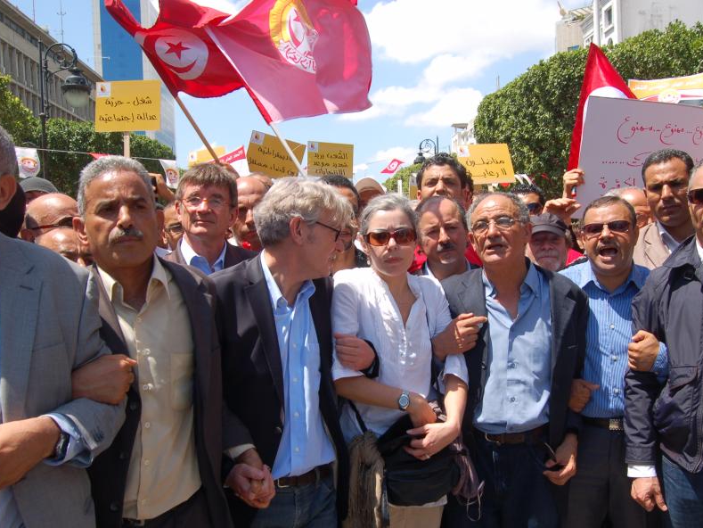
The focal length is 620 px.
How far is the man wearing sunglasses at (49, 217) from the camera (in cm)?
376.4
